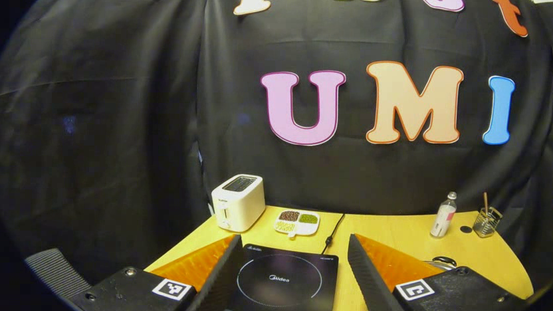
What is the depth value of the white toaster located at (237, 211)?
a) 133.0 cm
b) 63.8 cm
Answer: b
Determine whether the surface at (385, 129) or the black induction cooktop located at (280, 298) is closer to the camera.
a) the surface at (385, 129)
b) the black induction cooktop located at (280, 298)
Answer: b
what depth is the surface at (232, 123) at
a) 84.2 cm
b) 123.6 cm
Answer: a
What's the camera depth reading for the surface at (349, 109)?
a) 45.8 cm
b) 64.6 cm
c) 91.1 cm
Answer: b
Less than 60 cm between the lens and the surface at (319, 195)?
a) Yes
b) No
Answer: b
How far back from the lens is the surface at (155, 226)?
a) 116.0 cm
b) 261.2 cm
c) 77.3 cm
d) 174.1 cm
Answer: c
